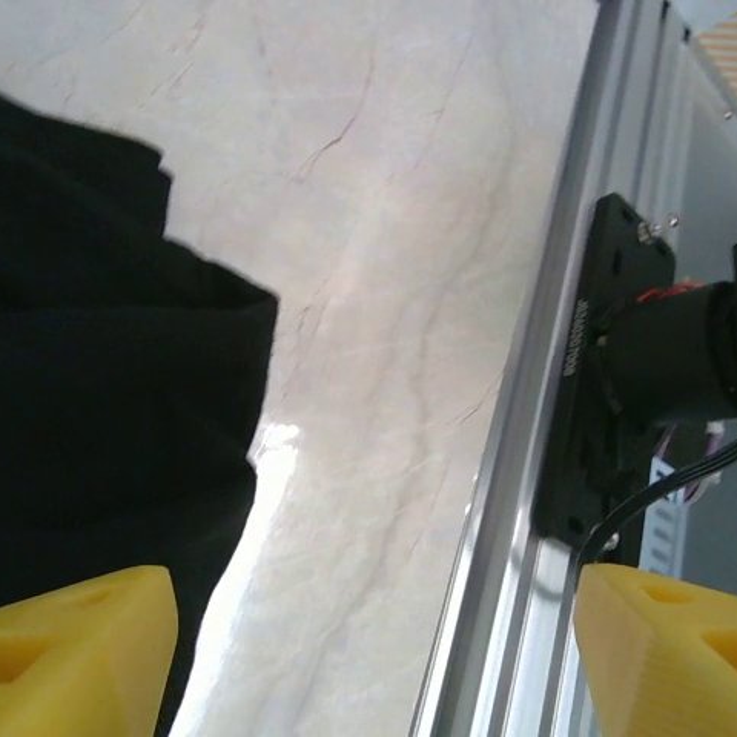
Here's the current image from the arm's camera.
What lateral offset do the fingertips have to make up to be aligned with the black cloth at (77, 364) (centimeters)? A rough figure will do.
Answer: left by 8 cm
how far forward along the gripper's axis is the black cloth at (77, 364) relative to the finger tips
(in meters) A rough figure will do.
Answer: 0.08 m
